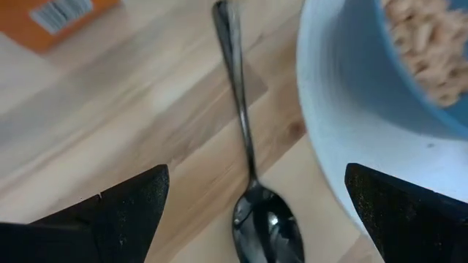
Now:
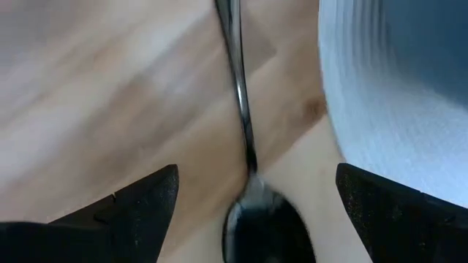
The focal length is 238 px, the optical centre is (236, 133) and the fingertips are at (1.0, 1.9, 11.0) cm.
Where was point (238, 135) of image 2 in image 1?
[241, 149]
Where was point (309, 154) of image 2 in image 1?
[294, 163]
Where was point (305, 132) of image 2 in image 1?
[290, 147]
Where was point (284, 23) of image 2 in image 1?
[273, 68]
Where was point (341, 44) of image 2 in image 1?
[313, 82]
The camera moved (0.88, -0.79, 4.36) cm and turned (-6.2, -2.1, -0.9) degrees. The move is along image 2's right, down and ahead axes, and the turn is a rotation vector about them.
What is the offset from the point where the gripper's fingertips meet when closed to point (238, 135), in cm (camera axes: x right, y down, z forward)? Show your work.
Same point in image 1: (241, 149)
Lens distortion: small
Without the rotation = (241, 149) rotated by (6.2, 2.1, 0.9) degrees = (250, 123)
Shift in x = 250 - 238 = 12 px
Pixels from centre = 250 - 236 = 14 px
Depth = (focal length * move right - pixels from centre * move ahead) / shift = (238 * 0.88 - 14 * 4.36) / 12 = (209.44 - 61.04) / 12 = 148.4 / 12 = 12.4 cm
Right of the camera = (x - centre x) * depth / focal length = (238 - 236) * 12.4 / 238 = 0.1 cm
Down from the camera = (y - centre y) * depth / focal length = (135 - 133) * 12.4 / 238 = 0.1 cm
Offset = (right, down, depth) - fingertips = (0.1, 0.1, 12.4) - (1.0, 1.9, 11.0) = (-0.9, -1.8, 1.4) cm
Is that point where the fingertips would close? no
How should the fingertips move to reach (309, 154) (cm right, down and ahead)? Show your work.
Same point in image 1: (294, 163)
Lens distortion: small
Without the rotation = (294, 163) rotated by (6.2, 2.1, 0.9) degrees = (303, 138)
Shift in y = 138 - 154 = -16 px
Pixels from centre = 138 - 133 = 5 px
Depth = (focal length * move down - pixels from centre * move ahead) / shift = (238 * (-0.79) - 5 * 4.36) / (-16) = (-188.02 - 21.8) / (-16) = -209.82 / (-16) = 13.1 cm
Right of the camera = (x - centre x) * depth / focal length = (309 - 236) * 13.1 / 238 = 4.0 cm
Down from the camera = (y - centre y) * depth / focal length = (154 - 133) * 13.1 / 238 = 1.2 cm
Offset = (right, down, depth) - fingertips = (4.0, 1.2, 13.1) - (1.0, 1.9, 11.0) = (3.0, -0.7, 2.1) cm
Is that point where the fingertips would close? no
